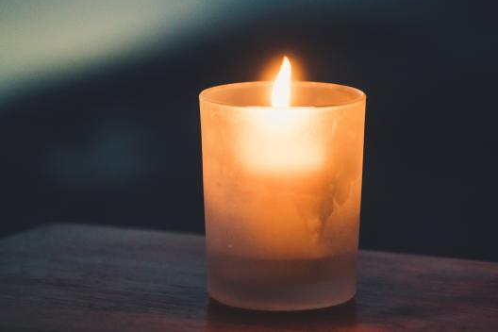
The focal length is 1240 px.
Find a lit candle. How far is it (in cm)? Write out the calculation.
Position in the image: (281, 191)
Endpoints: (281, 308), (285, 58)
Apparent span = sqrt((285 - 281)^2 + (308 - 58)^2) = 250 px
True span: about 8.4 cm
Distance = focal length * true span / apparent span = 1240 * 8.4 / 250 = 41.7 cm
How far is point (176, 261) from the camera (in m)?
0.471
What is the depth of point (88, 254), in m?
0.480
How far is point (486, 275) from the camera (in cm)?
45.6
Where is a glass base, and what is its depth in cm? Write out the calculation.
Position in the image: (281, 282)
Endpoints: (207, 280), (355, 282)
Apparent span = sqrt((355 - 207)^2 + (282 - 280)^2) = 148 px
True span: about 4.9 cm
Distance = focal length * true span / apparent span = 1240 * 4.9 / 148 = 41.1 cm
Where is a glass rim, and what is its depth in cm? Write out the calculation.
Position in the image: (310, 84)
Endpoints: (199, 93), (365, 95)
Apparent span = sqrt((365 - 199)^2 + (95 - 93)^2) = 166 px
True span: about 5.7 cm
Distance = focal length * true span / apparent span = 1240 * 5.7 / 166 = 42.6 cm
